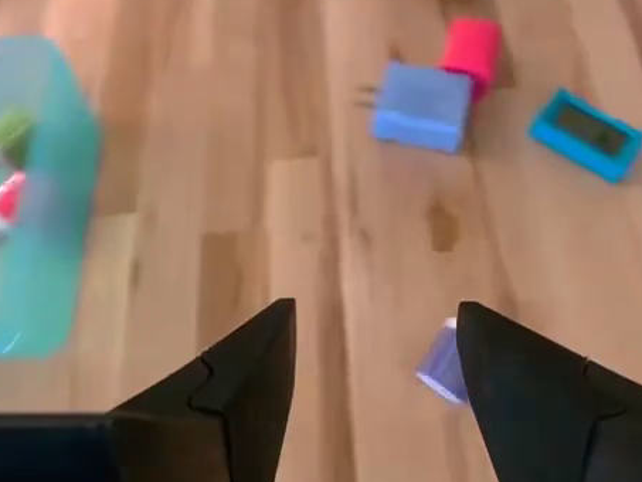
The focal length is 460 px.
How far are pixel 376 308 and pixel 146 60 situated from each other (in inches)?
9.98

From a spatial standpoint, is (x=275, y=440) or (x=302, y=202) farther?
(x=302, y=202)

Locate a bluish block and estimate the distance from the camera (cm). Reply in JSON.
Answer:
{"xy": [421, 105], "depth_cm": 28.3}

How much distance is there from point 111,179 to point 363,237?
0.578 ft

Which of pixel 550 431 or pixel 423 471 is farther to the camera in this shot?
pixel 423 471

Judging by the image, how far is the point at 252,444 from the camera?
7.2 cm

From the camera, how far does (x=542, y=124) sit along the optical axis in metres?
0.286

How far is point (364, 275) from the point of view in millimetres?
276

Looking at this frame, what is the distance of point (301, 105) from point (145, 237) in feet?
0.453

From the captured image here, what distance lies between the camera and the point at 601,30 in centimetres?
32.6

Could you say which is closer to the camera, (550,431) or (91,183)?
(550,431)

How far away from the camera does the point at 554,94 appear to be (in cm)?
31.0

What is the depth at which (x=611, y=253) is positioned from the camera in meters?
0.267

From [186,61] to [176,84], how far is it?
21 mm

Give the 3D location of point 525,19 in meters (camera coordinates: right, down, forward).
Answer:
(0.151, -0.164, 0.336)

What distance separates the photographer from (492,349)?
8.5 cm

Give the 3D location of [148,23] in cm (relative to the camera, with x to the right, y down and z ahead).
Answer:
(-13.5, -17.0, 36.3)

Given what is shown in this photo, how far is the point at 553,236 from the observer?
27.4 cm
